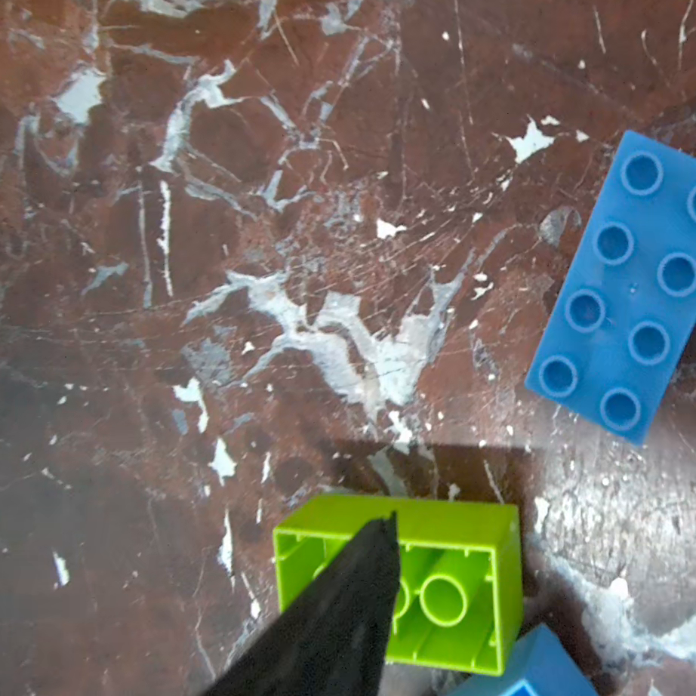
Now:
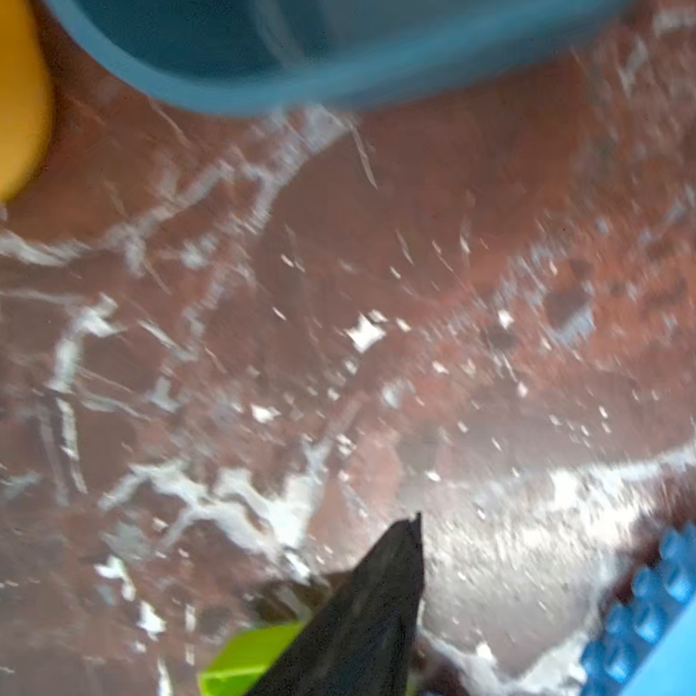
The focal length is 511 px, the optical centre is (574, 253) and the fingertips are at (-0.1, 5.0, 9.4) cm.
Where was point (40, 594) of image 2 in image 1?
[110, 406]
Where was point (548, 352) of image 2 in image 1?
out of view
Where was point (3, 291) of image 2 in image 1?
[117, 43]
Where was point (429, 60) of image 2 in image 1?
out of view
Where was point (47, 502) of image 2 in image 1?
[132, 300]
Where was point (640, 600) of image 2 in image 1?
out of view
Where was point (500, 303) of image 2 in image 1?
out of view
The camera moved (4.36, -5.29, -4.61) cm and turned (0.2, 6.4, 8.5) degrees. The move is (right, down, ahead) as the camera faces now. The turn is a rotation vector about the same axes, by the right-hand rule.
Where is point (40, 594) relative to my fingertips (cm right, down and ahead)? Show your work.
Same point in image 1: (110, 406)
Lens distortion: small, but non-square pixels can throw off triangulation
Estimated depth ≈ 20.4 cm
Right of the camera ≈ -21.4 cm
Down from the camera ≈ 12.8 cm
Offset = (right, down, depth) − fingertips = (-21.4, 12.8, 20.4) − (-0.1, 5.0, 9.4) = (-21.3, 7.8, 11.0) cm
If I closed now, would that point be between the fingertips? no
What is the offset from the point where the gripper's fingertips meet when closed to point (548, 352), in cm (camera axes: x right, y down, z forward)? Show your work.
Same point in image 1: out of view, so can't triangulate
Estimated depth ≈ 18.2 cm
Right of the camera ≈ -0.9 cm
Down from the camera ≈ 3.3 cm
Offset = (right, down, depth) − fingertips = (-0.9, 3.3, 18.2) − (-0.1, 5.0, 9.4) = (-0.8, -1.7, 8.8) cm
If I closed now, would that point be between the fingertips? no
